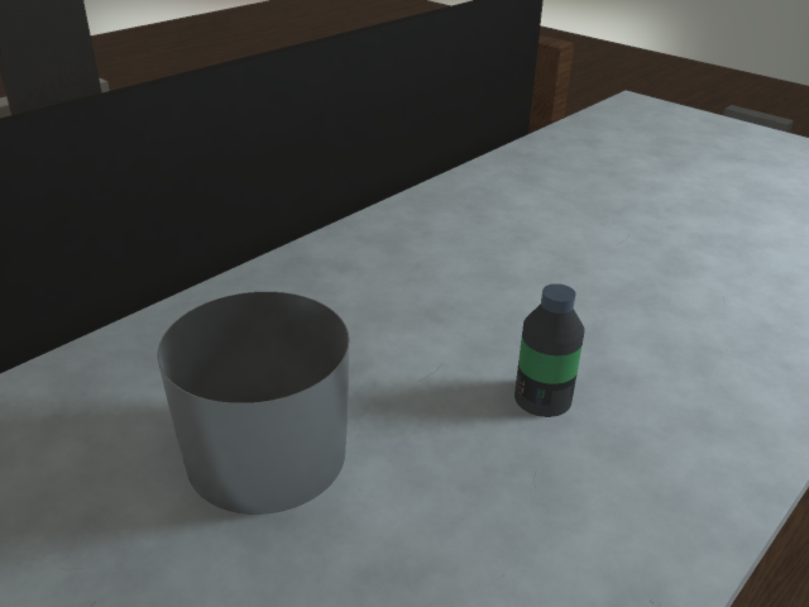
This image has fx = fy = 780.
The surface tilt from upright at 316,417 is 2 deg.
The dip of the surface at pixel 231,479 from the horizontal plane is 87 deg.
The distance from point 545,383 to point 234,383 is 0.293 m.
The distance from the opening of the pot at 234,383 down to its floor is 0.121 m.
